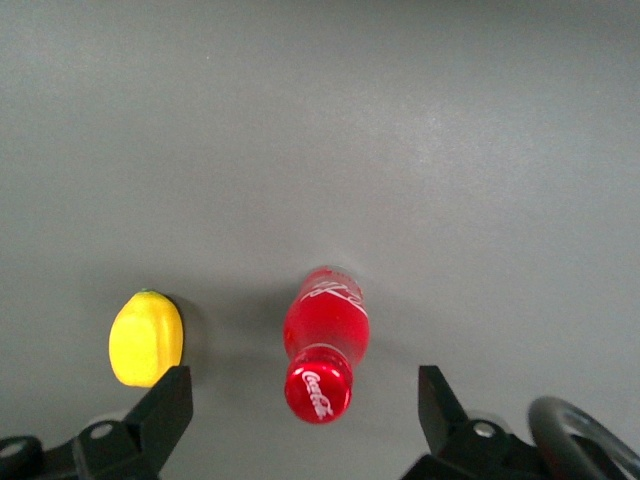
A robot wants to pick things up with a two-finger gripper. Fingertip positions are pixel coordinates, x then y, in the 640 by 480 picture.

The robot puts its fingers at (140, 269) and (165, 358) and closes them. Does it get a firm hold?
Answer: No

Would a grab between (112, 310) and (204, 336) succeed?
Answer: Yes

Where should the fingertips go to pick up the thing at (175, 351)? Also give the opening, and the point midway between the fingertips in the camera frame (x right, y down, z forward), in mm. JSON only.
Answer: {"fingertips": [[121, 290], [184, 371]], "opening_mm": 87, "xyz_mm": [-144, 77, 322]}

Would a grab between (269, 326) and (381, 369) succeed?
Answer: Yes

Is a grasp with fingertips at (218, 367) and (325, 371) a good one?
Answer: No

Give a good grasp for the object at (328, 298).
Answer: [[268, 344], [377, 352]]

